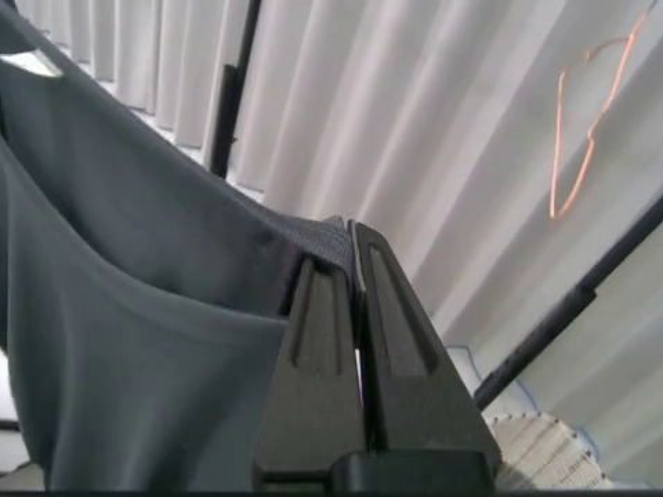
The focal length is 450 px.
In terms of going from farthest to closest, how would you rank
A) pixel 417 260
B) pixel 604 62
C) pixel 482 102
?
pixel 417 260 > pixel 482 102 > pixel 604 62

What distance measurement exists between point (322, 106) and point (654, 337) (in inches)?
45.73

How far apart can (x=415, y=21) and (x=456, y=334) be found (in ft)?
3.130

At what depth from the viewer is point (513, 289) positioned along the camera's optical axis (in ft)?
4.387

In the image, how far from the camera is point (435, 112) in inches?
50.37

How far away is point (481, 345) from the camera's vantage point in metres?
1.474

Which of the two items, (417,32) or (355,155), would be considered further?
(355,155)

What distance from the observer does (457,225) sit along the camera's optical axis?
136.2cm

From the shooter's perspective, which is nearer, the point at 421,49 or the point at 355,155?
the point at 421,49

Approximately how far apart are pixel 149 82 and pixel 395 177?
4.222 feet

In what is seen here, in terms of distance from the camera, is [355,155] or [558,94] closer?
[558,94]

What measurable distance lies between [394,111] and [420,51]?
18.6 centimetres

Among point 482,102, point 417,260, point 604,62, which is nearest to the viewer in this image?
point 604,62

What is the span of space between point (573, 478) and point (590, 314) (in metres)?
0.545

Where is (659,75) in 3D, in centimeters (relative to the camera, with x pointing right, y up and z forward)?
(69.2, 36.6, 96.9)

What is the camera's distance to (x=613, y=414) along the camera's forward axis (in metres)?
1.315

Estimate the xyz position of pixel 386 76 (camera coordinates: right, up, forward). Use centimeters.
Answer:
(15.9, 50.7, 131.9)

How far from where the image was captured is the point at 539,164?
117.7 centimetres

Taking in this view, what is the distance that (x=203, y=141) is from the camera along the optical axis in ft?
6.177

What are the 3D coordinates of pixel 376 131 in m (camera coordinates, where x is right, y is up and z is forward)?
(0.141, 0.371, 1.424)

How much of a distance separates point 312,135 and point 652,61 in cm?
98.1

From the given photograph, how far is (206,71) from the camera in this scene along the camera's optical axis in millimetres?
1737

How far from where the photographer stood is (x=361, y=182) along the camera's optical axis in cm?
154.7
